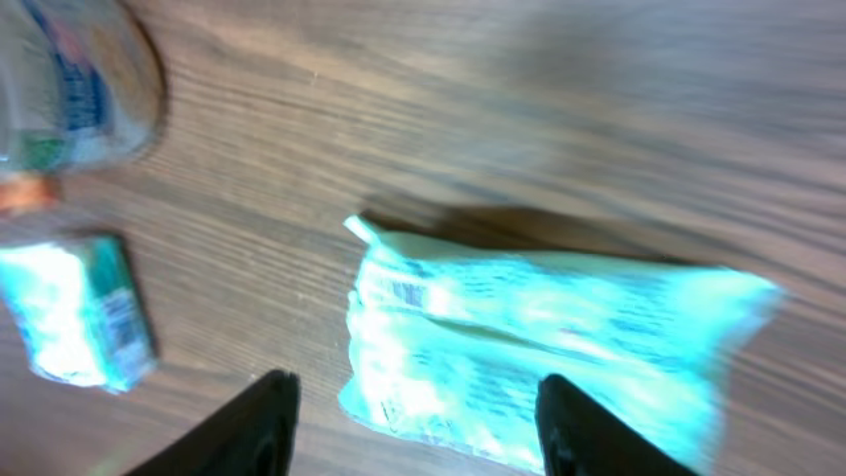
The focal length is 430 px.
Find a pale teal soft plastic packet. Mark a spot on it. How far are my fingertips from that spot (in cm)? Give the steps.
Where the fingertips would meet: pixel (418, 393), depth ≈ 9.5 cm
Pale teal soft plastic packet: pixel (473, 319), depth ≈ 14.2 cm
Ahead = object depth − fingertip depth = 14.2 − 9.5 = 4.7 cm
Right of the fingertips ≈ 1.8 cm
Down from the fingertips ≈ -0.7 cm
Distance = √(ahead² + right² + down²) = √(4.7² + 1.8² + (-0.7)²) = 5.1 cm
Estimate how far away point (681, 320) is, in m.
0.13
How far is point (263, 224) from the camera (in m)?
0.18
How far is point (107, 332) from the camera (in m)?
0.20
